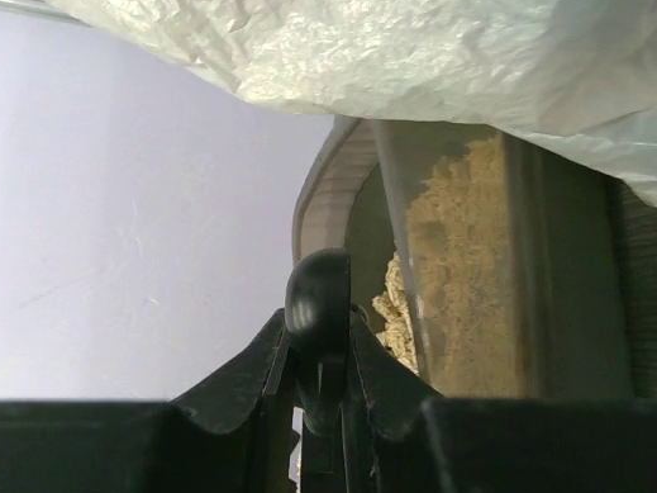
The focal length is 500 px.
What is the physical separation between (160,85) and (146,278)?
30.8cm

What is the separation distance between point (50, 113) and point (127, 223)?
200 mm

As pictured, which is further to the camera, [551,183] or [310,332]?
[551,183]

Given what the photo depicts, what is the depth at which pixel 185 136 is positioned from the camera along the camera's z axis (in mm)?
799

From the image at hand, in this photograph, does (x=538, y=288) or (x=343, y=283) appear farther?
(x=538, y=288)

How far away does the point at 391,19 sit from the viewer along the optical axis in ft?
0.43

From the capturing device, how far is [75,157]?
0.75 metres

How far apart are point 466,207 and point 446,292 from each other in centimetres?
3.5

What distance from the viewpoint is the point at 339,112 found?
0.17m

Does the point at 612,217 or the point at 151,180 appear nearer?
the point at 612,217

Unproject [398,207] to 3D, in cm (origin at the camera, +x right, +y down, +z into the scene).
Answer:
(2.8, -1.6, 20.1)

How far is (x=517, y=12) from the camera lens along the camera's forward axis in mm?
114

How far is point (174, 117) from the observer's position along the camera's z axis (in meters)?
0.80

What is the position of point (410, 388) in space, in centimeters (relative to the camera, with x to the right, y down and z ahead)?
(1.4, 2.5, 8.6)

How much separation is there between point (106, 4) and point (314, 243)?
10.23 inches

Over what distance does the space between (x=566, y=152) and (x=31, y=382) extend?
0.78 m

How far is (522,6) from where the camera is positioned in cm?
11.2

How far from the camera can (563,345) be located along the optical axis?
0.18 metres

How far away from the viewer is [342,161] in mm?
327

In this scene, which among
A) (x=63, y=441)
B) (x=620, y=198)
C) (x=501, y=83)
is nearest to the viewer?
(x=63, y=441)

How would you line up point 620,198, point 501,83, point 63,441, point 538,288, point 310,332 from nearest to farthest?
point 63,441 < point 310,332 < point 501,83 < point 538,288 < point 620,198

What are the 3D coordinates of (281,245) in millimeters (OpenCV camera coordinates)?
(-77, -2, 815)
